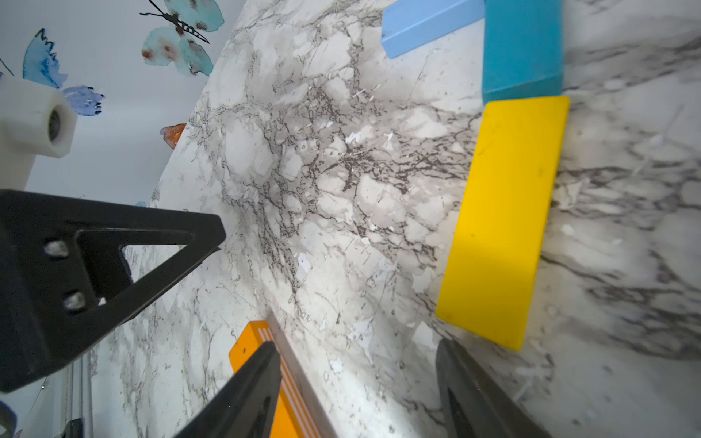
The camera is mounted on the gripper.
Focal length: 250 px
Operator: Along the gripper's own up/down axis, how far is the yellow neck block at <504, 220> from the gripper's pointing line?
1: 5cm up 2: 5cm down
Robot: 1: 5cm up
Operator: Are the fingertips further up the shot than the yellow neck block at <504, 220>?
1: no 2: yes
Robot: 1: no
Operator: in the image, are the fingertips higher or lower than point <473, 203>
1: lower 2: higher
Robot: 1: lower
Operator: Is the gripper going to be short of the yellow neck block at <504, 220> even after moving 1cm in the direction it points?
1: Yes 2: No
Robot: 1: Yes
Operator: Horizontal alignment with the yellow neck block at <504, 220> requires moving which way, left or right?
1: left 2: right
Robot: 2: right
